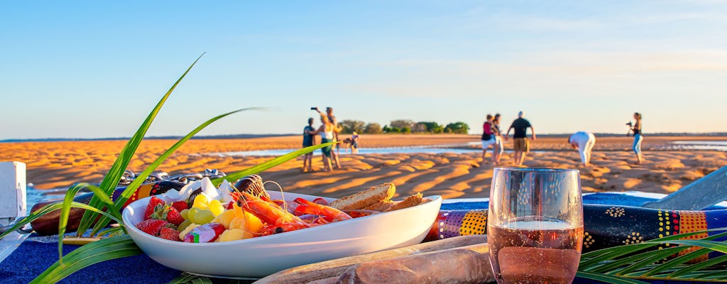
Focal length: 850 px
The grass blade seen at (125, 157) lies at roughly 105 cm from the camera.
From the viewpoint of this photo, the cooked prawn seen at (321, 211) is 100 cm away.
When the white ceramic dish seen at (288, 242) and the crusty bread loaf seen at (365, 197) are compared by distance to the camera, the closer is the white ceramic dish.
